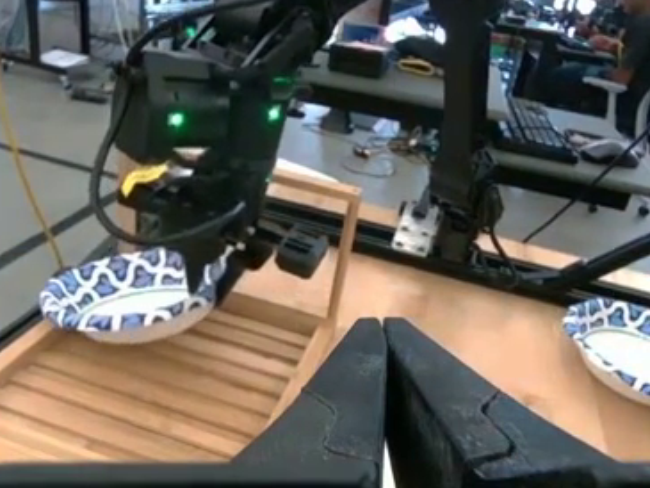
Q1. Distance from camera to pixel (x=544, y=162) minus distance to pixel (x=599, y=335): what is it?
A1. 410mm.

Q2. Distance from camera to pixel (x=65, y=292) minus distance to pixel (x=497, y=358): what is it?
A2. -82mm.

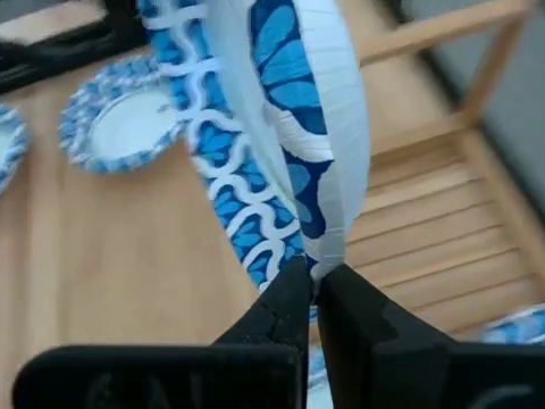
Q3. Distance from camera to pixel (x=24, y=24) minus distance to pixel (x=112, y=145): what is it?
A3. 157mm.

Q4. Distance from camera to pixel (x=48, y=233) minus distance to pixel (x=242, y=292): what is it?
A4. 68mm.

